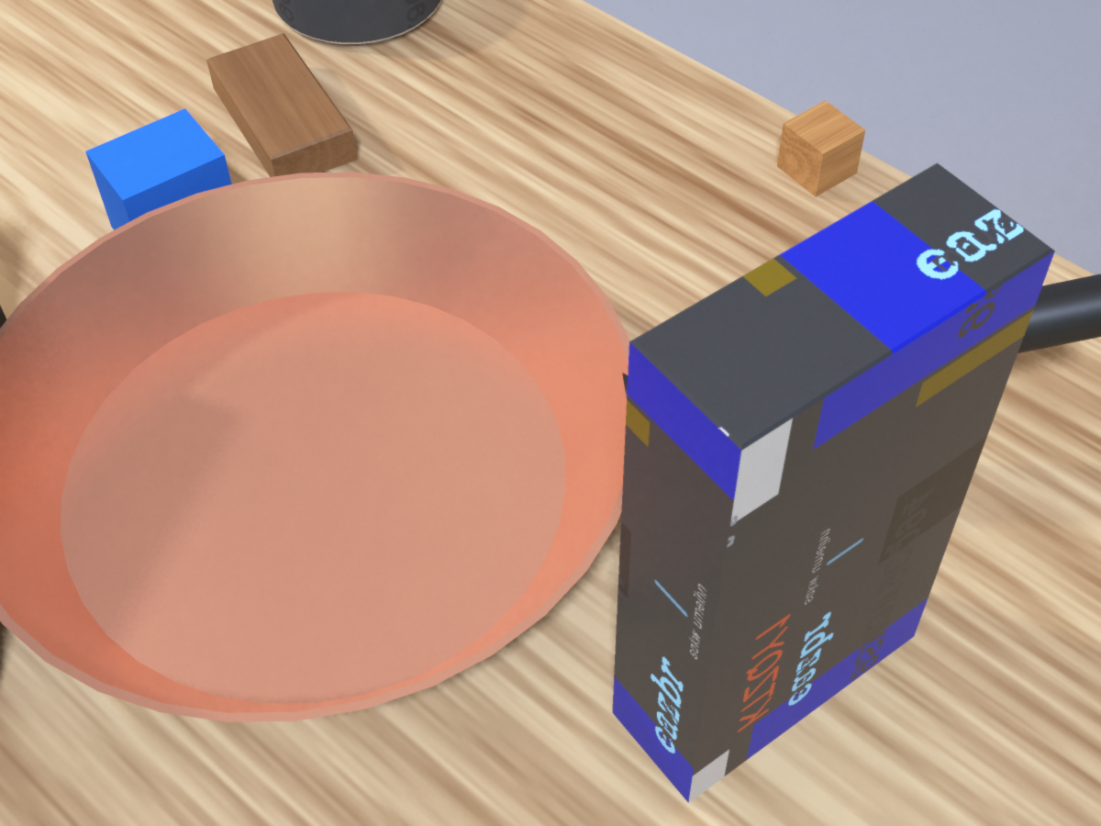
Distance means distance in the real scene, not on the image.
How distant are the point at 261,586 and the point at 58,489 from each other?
0.293 ft

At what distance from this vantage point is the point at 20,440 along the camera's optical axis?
20.92 inches

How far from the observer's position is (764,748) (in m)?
0.480

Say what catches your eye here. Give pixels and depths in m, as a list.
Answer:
- box (806,466): 0.348 m
- block (282,108): 0.650 m

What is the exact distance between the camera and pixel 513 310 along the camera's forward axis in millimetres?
576

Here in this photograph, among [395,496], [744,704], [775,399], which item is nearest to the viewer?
[775,399]

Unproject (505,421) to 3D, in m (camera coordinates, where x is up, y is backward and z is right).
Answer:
(-0.003, -0.559, -0.017)

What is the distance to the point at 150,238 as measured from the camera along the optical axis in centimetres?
57.3

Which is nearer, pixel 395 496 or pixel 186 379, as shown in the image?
pixel 395 496

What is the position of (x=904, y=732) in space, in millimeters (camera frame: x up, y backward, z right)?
(-105, -482, 116)

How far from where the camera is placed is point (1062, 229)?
1569mm

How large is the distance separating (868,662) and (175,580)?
24.1 cm

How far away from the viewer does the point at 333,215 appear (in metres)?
0.590

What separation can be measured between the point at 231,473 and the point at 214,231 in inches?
4.05

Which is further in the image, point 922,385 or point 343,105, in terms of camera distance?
point 343,105

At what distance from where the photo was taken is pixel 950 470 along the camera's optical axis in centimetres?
41.4

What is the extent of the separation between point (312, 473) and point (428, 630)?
8.1cm

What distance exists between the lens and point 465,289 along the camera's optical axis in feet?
1.926
